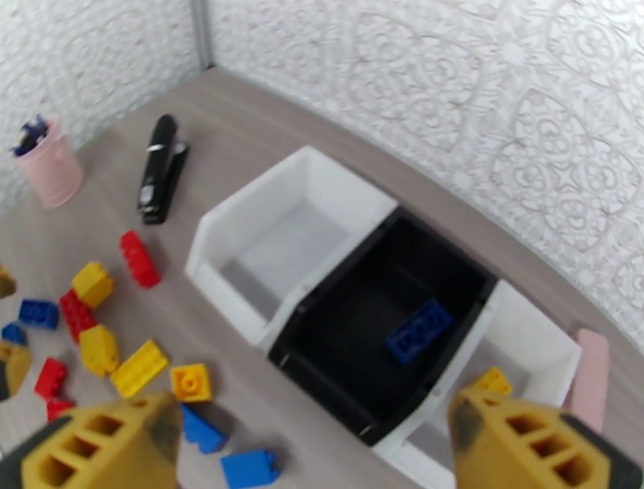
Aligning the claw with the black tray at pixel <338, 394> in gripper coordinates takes 0.013 m right and 0.132 m down.
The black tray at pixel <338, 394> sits 0.249 m from the camera.
